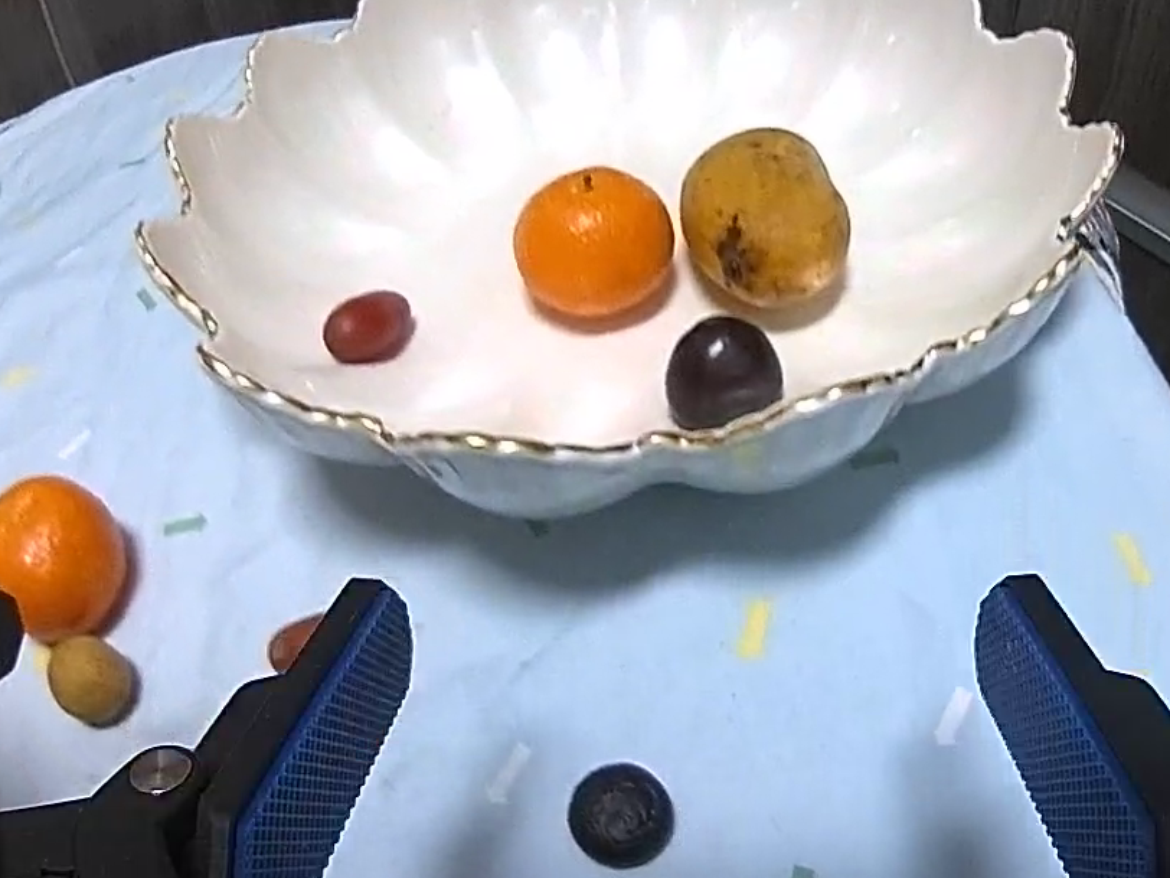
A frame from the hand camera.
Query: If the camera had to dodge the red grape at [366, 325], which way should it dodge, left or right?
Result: Right.
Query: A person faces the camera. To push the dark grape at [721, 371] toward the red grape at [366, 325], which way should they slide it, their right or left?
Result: Right.
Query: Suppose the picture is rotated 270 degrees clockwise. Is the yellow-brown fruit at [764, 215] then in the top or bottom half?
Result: Top.
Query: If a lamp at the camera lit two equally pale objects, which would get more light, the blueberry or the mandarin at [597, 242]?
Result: The blueberry.
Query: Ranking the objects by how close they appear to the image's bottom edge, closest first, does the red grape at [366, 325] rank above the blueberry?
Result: No.
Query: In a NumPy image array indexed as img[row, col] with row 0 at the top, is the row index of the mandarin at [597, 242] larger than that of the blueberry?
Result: No.
